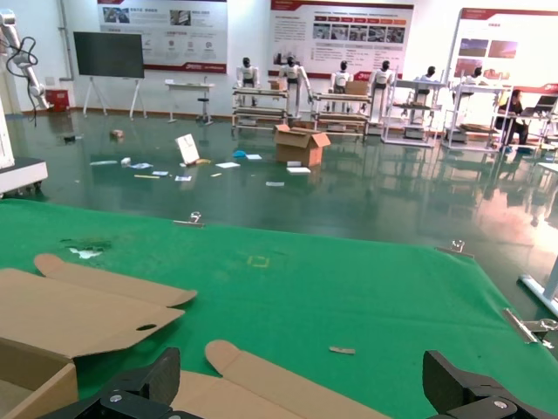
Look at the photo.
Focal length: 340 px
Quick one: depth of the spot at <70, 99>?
674 centimetres

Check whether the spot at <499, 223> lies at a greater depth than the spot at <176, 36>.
No

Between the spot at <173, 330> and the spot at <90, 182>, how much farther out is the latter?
295 centimetres

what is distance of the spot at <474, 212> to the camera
324 centimetres

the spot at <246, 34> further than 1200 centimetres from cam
No

